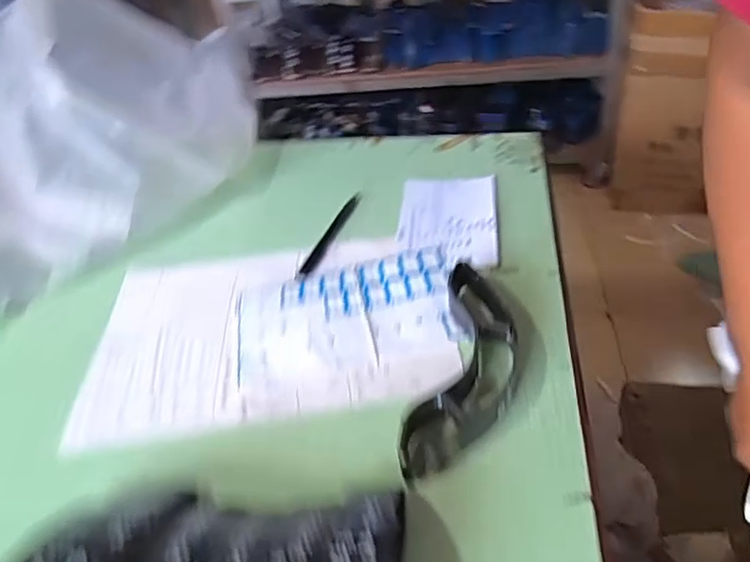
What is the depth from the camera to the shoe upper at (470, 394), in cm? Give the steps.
Edges: (478, 270), (411, 486)
True size across the line of sight ≈ 17.6 cm
Apparent size = √((478 − 411)² + (486 − 270)²) = 226 px
Focal length ≈ 590 px
Depth = focal length × true size ÷ apparent size = 590 × 17.6 ÷ 226 = 45.9 cm
